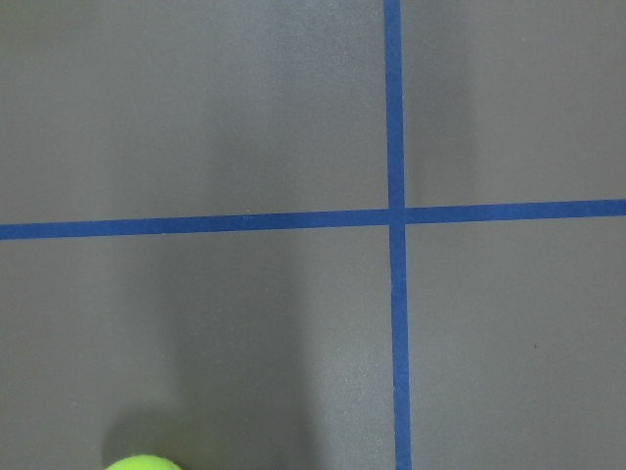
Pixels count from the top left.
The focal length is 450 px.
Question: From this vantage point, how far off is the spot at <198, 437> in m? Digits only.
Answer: 0.300

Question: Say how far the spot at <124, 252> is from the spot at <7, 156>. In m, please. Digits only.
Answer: 0.100

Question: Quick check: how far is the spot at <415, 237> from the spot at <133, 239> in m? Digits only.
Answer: 0.182

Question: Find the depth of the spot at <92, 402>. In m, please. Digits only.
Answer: 0.303

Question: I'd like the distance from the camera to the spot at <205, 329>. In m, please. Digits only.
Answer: 0.295

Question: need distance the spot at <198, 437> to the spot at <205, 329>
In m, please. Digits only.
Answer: 0.073

